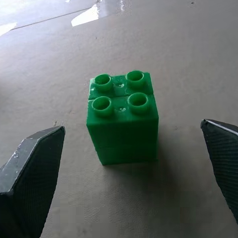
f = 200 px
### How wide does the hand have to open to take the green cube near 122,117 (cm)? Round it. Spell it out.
three centimetres

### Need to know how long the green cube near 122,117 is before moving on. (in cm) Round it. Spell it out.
five centimetres

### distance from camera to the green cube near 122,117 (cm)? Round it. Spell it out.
nine centimetres

